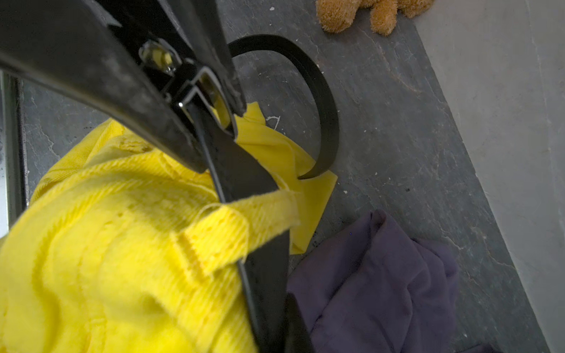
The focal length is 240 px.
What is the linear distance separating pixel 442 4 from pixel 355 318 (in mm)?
570

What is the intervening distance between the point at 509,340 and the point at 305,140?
454mm

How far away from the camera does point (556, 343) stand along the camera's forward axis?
451mm

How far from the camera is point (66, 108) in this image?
29.1cm

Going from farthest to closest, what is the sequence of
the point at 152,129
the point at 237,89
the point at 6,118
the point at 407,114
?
the point at 407,114 > the point at 6,118 > the point at 237,89 > the point at 152,129

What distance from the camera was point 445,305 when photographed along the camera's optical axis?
14.26 inches

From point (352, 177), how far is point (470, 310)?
278mm

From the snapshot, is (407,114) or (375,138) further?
(407,114)

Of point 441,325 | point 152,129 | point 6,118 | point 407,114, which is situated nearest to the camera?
point 152,129

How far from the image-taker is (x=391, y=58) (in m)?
0.485

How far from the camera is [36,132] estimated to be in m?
0.278

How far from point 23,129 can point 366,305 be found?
48.1 cm

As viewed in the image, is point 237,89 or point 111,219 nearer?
point 111,219

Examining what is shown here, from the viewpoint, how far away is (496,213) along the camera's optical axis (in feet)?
1.574

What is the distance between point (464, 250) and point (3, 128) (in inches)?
27.12

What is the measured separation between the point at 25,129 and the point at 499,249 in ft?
2.458

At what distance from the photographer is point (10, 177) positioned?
261 mm

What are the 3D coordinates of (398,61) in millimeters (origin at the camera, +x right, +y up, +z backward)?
(233, 218, -488)

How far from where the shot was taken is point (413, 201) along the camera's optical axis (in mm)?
424

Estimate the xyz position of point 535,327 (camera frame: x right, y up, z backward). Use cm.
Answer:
(43.2, -23.8, -44.4)

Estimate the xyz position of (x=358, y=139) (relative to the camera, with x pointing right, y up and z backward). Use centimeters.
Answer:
(12.9, 6.1, -41.8)

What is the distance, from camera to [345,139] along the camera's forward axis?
0.410 meters

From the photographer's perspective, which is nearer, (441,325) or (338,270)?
(338,270)
